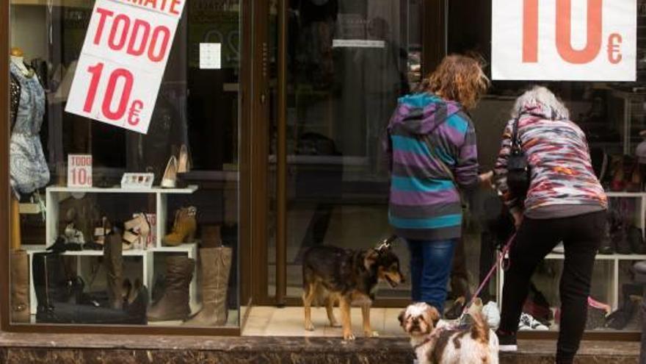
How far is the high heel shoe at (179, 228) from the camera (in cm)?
1151.5
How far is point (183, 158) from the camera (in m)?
11.430
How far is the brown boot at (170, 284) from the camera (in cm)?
1144.3
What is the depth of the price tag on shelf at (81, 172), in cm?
1148.3
